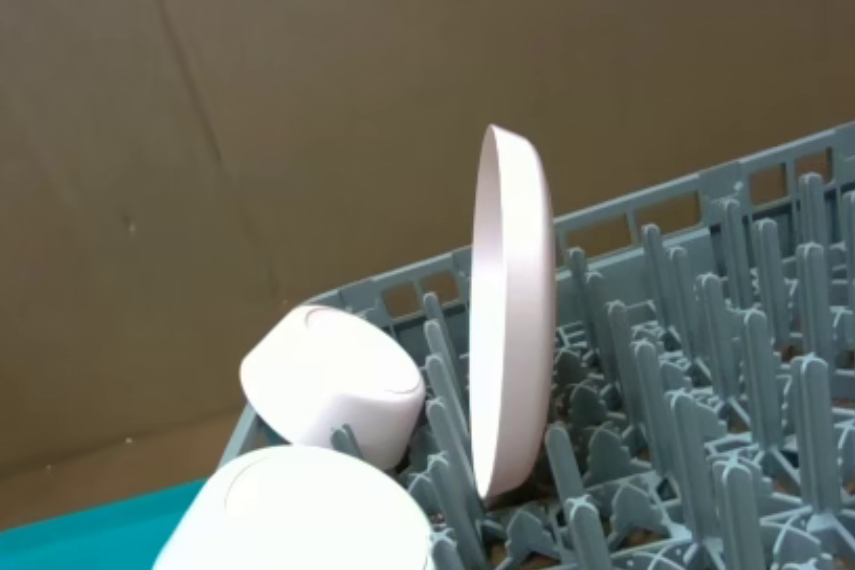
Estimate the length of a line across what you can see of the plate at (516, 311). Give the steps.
Physical size ~ 15.8 cm
Edges: (512, 133), (512, 489)
Apparent size = 489 - 133 = 356 px
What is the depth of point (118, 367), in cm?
66.4
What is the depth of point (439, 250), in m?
0.593
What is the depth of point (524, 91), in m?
0.533
